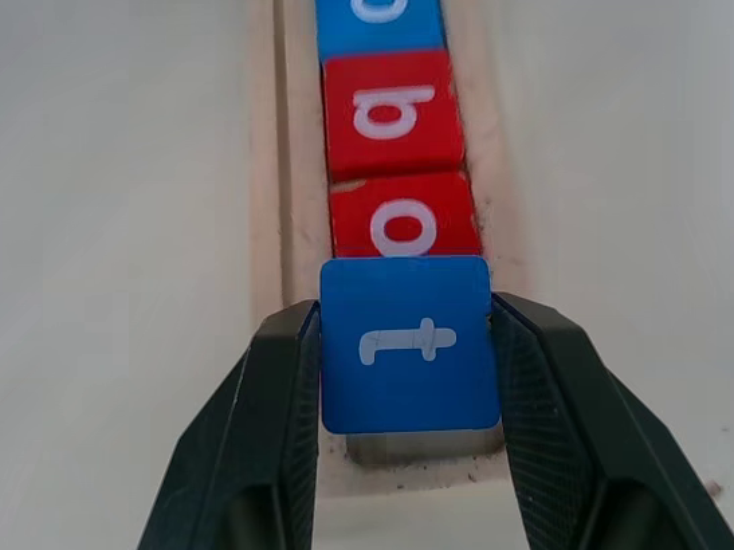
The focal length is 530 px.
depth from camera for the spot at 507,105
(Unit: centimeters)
13.0

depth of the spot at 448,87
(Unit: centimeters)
12.5

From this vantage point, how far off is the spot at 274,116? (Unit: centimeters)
13.2

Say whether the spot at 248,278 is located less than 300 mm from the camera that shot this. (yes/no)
yes

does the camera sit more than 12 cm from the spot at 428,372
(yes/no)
no

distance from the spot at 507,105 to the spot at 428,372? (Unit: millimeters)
74

